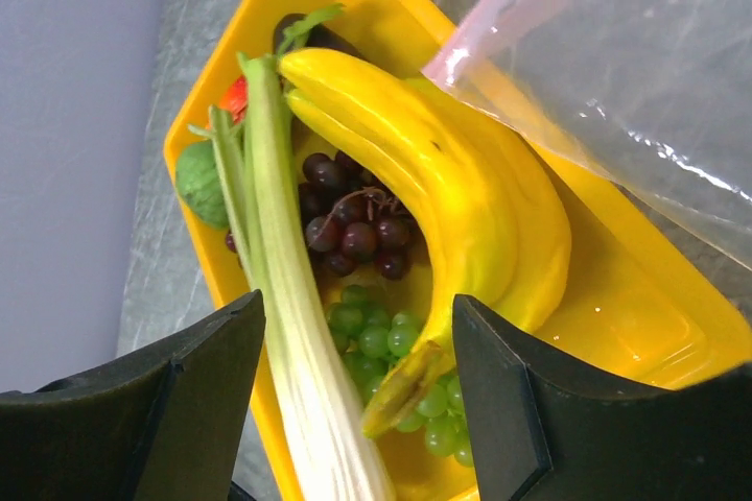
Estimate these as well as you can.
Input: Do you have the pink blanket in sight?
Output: No
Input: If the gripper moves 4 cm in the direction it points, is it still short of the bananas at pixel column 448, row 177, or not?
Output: Yes
